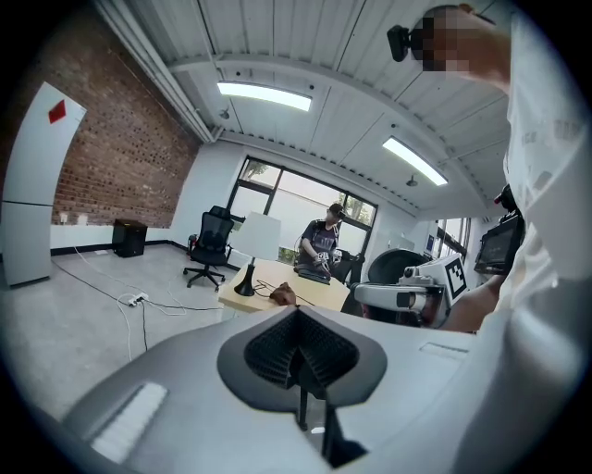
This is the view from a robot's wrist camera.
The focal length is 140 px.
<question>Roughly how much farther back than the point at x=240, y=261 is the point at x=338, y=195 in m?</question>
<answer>The distance from the camera to the point at x=338, y=195 minus the distance to the point at x=240, y=261 comes out to 0.52 m.</answer>
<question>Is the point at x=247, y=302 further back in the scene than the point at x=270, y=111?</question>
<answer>no</answer>
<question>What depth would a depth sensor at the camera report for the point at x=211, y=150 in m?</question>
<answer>In this image, the depth of the point at x=211, y=150 is roughly 2.74 m.</answer>
